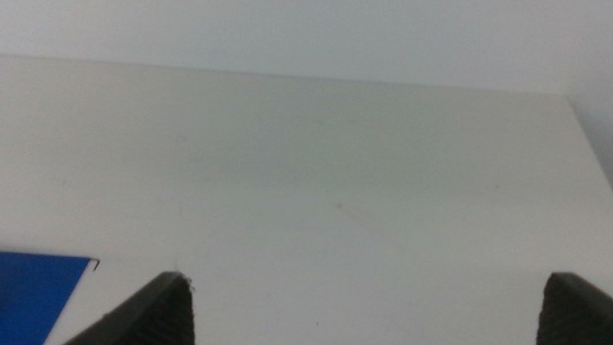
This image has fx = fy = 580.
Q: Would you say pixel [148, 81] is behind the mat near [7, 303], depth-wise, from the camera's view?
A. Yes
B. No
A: A. Yes
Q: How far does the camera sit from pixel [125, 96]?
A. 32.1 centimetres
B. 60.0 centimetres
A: B. 60.0 centimetres
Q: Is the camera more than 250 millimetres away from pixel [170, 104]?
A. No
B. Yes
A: B. Yes
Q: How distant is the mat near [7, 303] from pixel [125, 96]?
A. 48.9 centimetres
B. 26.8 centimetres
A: B. 26.8 centimetres
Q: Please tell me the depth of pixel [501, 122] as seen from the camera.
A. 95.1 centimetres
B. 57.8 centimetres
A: B. 57.8 centimetres
